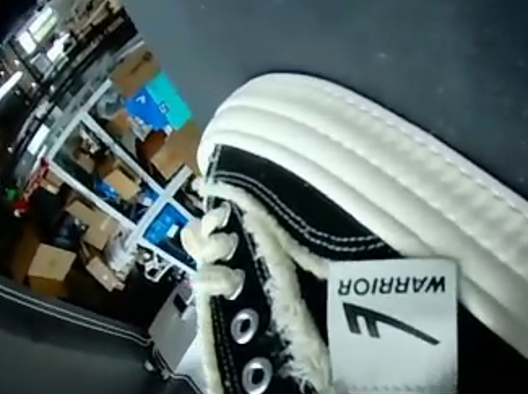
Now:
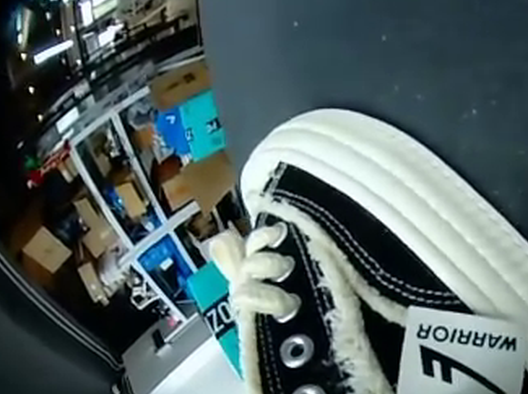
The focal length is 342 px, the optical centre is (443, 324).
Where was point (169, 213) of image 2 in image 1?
[164, 183]
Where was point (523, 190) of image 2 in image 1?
[453, 119]
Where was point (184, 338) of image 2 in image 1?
hidden
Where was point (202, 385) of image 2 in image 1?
hidden
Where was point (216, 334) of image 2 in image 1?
hidden
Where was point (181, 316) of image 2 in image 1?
hidden
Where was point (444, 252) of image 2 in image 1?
[380, 198]
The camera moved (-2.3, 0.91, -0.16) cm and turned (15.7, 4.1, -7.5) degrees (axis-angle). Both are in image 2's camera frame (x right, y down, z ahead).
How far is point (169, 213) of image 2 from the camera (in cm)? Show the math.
Match in image 1: (164, 183)
Lens distortion: too large to triangulate
Estimated depth ~ 213.3 cm
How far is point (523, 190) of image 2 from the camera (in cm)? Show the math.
Match in image 1: (453, 119)
Lens distortion: too large to triangulate
Estimated depth ~ 10.0 cm
